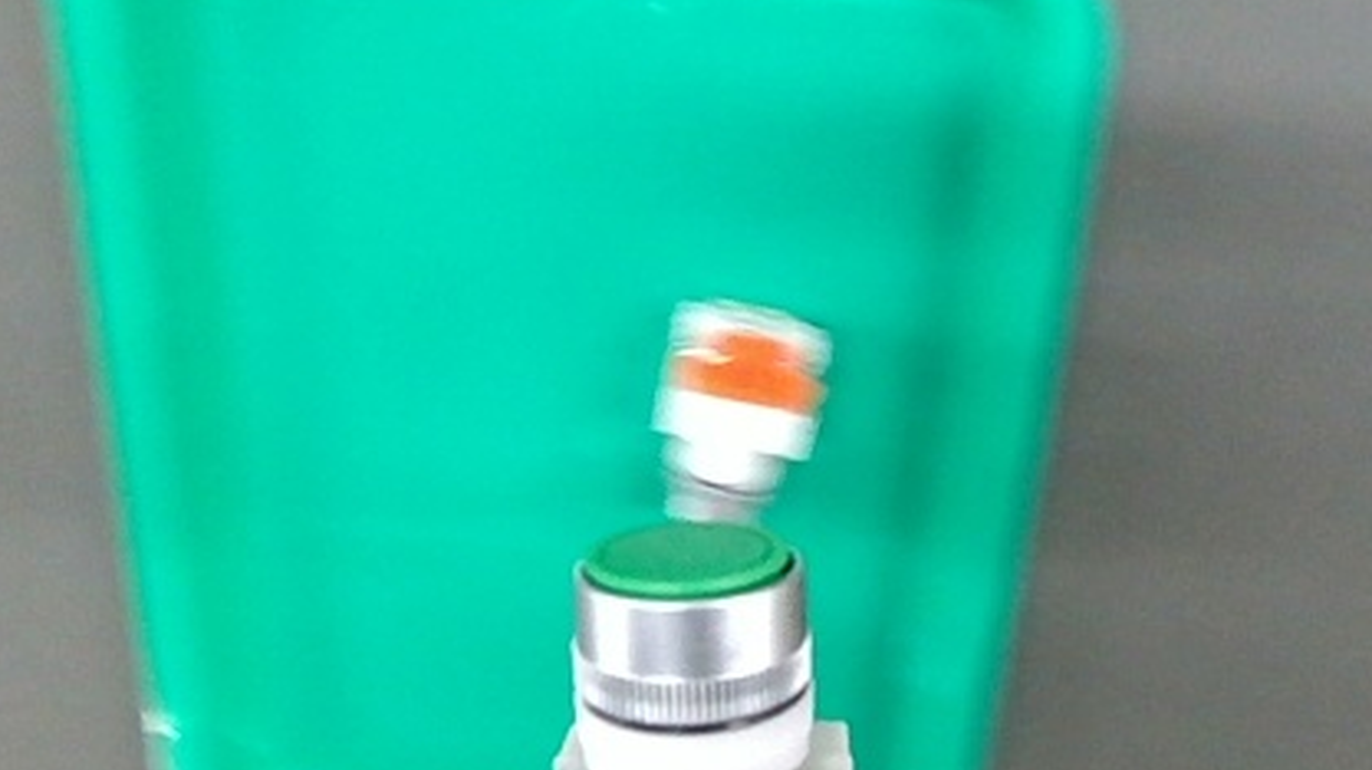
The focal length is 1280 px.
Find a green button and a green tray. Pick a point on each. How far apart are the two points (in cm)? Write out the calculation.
Green button: pixel (666, 561), depth ≈ 15.2 cm
Green tray: pixel (426, 116), depth ≈ 35.4 cm
Offset in the image plane ≈ 13.5 cm
Depth offset = 35.4 − 15.2 = 20.2 cm
Total distance = √(offset in the image plane² + depth offset²) = √(13.5² + 20.2²) = 24.3 cm
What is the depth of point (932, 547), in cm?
40.1
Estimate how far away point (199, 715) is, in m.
0.406
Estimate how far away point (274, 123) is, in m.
0.354
